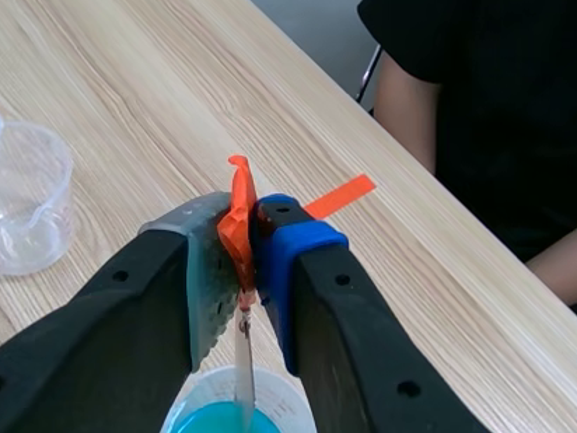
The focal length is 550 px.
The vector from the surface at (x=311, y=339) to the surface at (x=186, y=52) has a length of 56cm.
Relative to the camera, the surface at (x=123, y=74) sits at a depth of 56cm.
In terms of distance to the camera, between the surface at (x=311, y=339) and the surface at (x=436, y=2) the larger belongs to the surface at (x=436, y=2).
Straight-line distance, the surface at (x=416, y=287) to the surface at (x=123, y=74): 36cm.
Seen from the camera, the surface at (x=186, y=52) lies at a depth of 60cm.
